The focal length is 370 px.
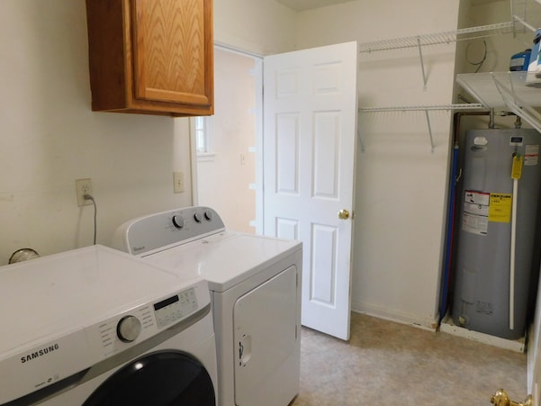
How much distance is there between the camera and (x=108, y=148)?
1.67 m

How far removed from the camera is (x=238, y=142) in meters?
4.32

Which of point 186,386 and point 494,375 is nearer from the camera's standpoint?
point 186,386

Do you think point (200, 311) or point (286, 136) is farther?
point (286, 136)

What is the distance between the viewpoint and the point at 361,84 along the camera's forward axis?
2815 millimetres

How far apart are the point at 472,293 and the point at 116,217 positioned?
7.86 feet

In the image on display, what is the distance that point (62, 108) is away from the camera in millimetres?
1492

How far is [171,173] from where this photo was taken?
79.1 inches

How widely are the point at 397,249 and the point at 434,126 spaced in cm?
94

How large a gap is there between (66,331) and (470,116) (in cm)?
305

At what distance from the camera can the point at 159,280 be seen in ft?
3.79

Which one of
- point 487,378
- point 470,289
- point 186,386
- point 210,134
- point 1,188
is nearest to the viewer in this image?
point 186,386

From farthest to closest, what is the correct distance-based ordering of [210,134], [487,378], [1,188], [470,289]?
[210,134]
[470,289]
[487,378]
[1,188]

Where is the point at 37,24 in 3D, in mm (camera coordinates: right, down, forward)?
(-887, -678, 1396)

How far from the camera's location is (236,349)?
1.45m

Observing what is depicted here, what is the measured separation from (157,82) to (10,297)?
3.08 feet

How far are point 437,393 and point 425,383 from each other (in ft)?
0.32

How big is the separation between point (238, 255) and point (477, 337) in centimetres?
198

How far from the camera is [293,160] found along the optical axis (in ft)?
8.77

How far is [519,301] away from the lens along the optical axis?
8.23 feet

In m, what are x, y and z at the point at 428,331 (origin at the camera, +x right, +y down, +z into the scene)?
(1.16, 0.94, 2.74)

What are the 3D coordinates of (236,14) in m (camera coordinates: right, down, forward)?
(-0.22, -1.18, 2.32)
